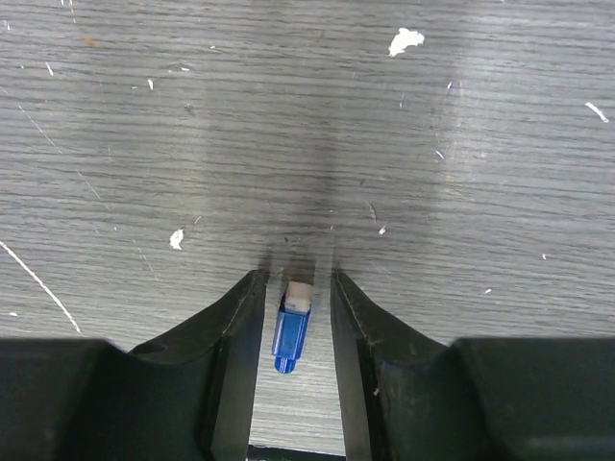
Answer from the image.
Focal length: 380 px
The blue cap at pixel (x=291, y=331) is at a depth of 15 cm.
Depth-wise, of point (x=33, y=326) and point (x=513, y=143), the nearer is point (x=513, y=143).
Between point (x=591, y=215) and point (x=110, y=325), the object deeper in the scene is point (x=110, y=325).
